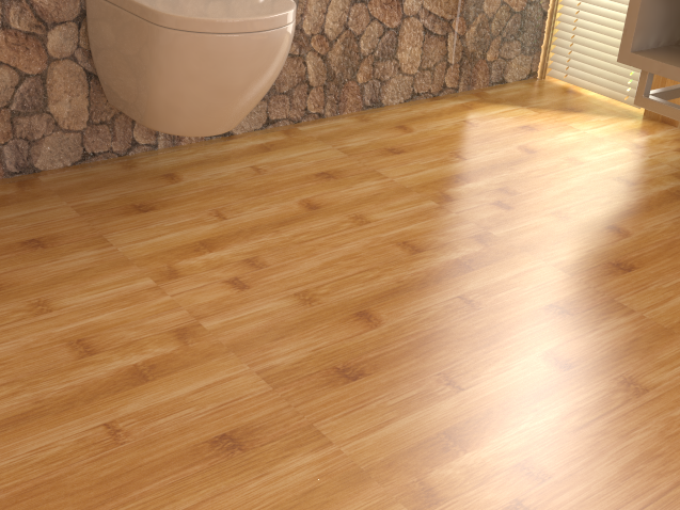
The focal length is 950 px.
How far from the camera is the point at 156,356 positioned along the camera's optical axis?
1.79 metres

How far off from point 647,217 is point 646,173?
33 centimetres

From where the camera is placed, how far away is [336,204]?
2461mm

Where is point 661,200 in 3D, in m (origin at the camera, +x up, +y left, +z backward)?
(0.15, -0.89, -2.64)

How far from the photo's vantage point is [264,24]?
210cm

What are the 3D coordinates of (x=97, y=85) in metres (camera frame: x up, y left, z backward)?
(0.44, 0.64, -2.47)

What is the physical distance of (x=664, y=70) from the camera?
104 inches

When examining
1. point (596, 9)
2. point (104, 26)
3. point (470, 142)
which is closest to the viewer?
point (104, 26)

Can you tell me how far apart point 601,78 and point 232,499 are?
247 cm

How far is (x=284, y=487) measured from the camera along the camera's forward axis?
59.1 inches

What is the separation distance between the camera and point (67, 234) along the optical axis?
2.20 m

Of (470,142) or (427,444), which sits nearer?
(427,444)

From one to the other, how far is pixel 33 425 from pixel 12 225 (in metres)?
0.77

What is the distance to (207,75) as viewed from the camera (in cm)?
212

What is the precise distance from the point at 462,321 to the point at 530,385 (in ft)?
0.79

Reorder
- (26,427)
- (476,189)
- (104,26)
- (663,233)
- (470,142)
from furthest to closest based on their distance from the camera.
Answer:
(470,142) > (476,189) > (663,233) > (104,26) > (26,427)

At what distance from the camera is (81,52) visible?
2.40 metres

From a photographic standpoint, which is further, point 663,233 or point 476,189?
point 476,189

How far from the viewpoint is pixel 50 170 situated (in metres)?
2.49

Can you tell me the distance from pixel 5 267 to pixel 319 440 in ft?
2.84

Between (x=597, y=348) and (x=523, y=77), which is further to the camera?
(x=523, y=77)

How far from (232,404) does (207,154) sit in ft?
3.87

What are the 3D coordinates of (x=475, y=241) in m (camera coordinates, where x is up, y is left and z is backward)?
(0.03, -0.33, -2.33)
